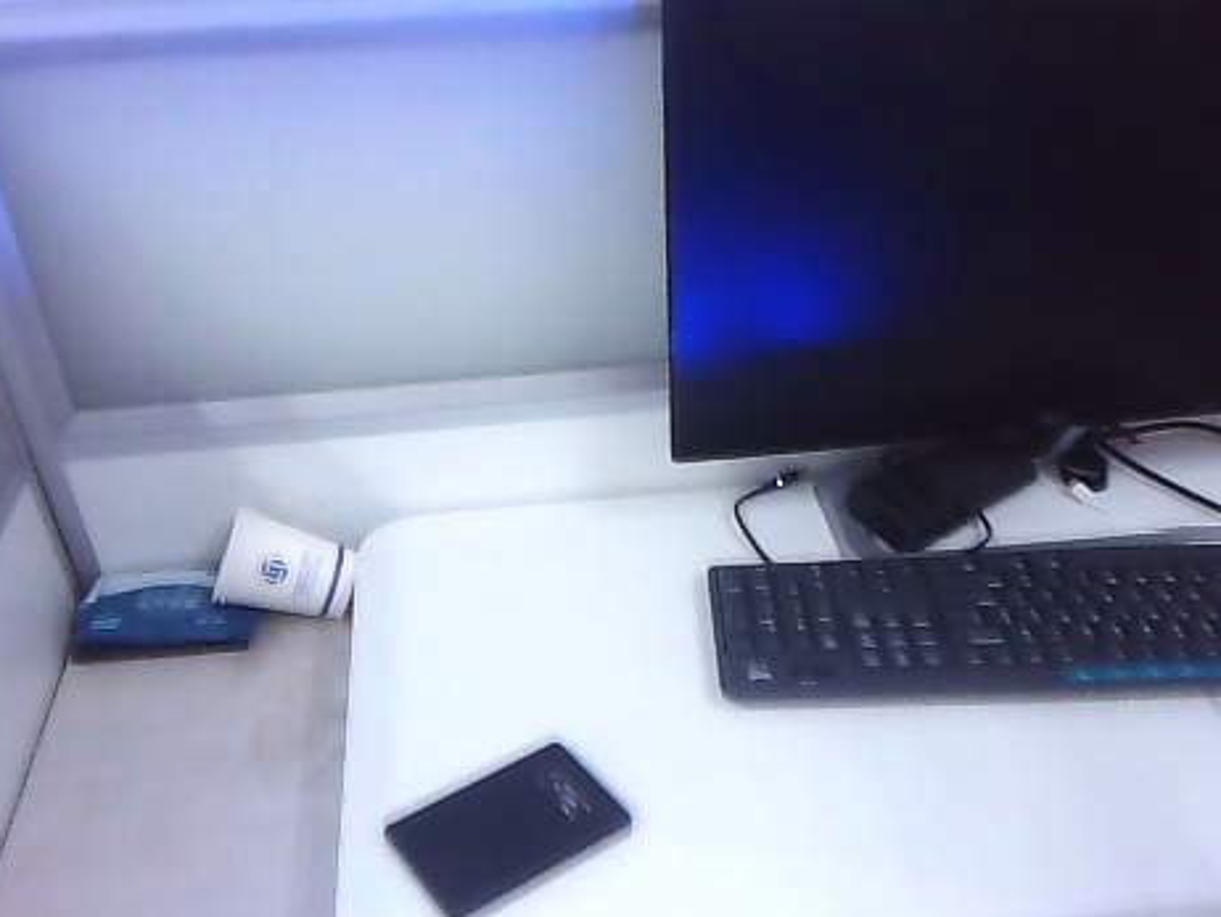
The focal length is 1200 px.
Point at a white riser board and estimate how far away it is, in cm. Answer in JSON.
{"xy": [873, 868], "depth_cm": 66.2}
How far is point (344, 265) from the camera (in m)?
0.851
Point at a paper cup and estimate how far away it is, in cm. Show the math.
Pixel: (286, 564)
Edge pixels: (223, 553), (350, 578)
Apparent span = √((350 − 223)² + (578 − 553)²) = 129 px
True span ≈ 9.2 cm
Distance from the camera = focal length × true span ÷ apparent span = 1200 × 9.2 ÷ 129 = 85.6 cm
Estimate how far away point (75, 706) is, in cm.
86.4
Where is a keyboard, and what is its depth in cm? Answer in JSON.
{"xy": [1055, 619], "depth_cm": 79.4}
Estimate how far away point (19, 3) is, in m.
0.716
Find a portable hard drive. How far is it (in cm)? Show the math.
Pixel: (508, 831)
Edge pixels: (415, 878), (602, 784)
Apparent span = √((602 − 415)² + (878 − 784)²) = 209 px
True span ≈ 11.8 cm
Distance from the camera = focal length × true span ÷ apparent span = 1200 × 11.8 ÷ 209 = 67.8 cm
